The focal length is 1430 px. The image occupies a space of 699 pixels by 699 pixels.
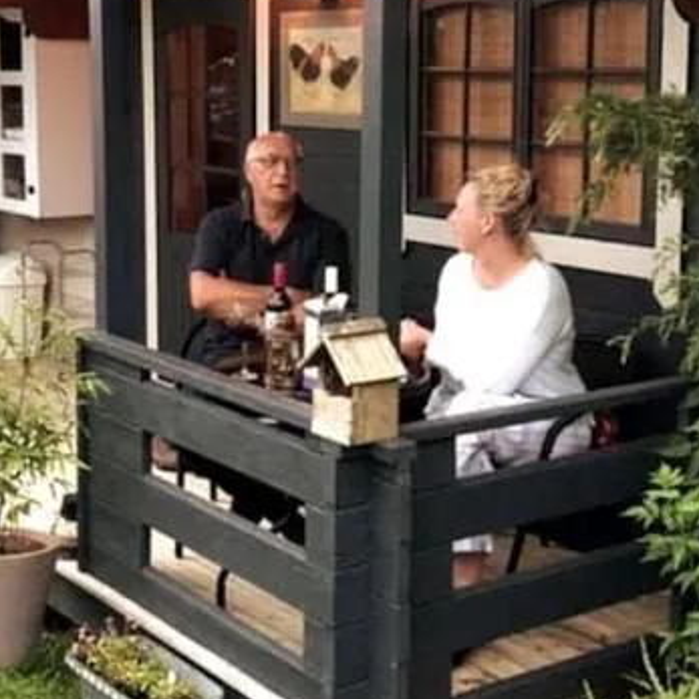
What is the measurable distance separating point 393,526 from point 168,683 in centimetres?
83

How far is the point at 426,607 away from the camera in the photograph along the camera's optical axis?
112 inches

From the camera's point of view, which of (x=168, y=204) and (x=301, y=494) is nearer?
(x=301, y=494)

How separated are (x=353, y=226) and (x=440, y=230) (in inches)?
22.8

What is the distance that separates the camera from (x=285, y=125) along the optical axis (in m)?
5.30

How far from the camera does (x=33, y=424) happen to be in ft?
11.8

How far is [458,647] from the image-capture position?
2.91 meters

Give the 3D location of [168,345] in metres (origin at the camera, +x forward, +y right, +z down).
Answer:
(6.18, -0.79, -0.02)

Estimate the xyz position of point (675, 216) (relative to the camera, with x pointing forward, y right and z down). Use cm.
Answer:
(386, 88, -36)

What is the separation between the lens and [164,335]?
6.19 m

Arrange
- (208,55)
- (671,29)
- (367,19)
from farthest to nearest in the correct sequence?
1. (208,55)
2. (671,29)
3. (367,19)

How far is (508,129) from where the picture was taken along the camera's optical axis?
4.43m

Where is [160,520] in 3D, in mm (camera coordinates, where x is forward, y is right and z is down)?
(3430, -454, 409)

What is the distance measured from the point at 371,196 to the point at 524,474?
0.67 metres

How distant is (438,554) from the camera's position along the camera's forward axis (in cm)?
283

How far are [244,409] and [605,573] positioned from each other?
0.86 m

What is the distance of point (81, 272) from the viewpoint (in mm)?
7059

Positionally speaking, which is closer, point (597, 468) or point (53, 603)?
point (597, 468)

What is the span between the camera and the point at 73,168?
256 inches

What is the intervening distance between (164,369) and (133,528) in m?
0.46

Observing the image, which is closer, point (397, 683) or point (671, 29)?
point (397, 683)

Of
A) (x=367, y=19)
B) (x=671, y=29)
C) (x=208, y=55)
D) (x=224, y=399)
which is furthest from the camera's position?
(x=208, y=55)

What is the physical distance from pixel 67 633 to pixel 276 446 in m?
1.44
